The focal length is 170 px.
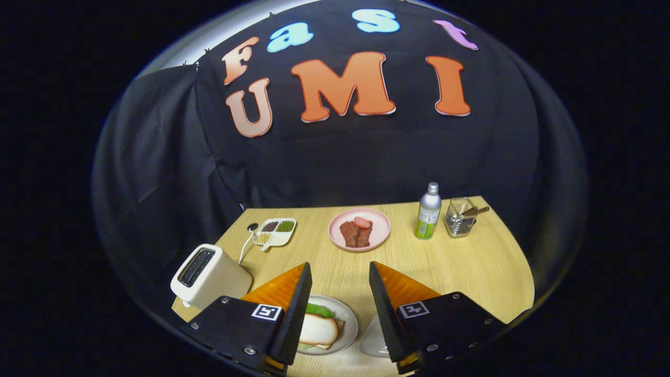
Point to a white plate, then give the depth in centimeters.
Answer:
(347, 316), 28.1 centimeters

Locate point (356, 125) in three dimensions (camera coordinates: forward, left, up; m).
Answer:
(0.558, -0.058, 0.281)

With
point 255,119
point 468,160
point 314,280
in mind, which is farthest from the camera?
point 255,119

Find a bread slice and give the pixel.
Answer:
[316, 331]

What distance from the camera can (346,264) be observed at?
1.450ft

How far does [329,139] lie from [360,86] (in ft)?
0.833

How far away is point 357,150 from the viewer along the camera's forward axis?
2.012 feet

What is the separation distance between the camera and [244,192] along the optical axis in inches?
36.07

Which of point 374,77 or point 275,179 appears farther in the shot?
point 275,179

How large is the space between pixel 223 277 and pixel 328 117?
654mm

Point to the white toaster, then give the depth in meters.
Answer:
(210,275), 0.256 meters

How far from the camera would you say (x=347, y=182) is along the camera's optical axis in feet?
2.320

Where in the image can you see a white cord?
(244, 246)

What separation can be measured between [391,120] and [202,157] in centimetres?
101.9

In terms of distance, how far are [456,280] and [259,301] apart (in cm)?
44.0

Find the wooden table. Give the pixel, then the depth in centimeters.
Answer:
[471,262], 33.1 centimeters

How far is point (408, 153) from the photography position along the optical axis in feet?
1.869

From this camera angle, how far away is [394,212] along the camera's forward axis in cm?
62.8

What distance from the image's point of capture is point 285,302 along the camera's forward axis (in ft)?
0.250

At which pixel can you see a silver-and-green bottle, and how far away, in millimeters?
(428,211), 402 millimeters

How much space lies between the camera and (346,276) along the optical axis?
15.90 inches

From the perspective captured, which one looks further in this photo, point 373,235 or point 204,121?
point 204,121

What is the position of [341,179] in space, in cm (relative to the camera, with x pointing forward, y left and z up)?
(70.7, -0.5, 7.4)
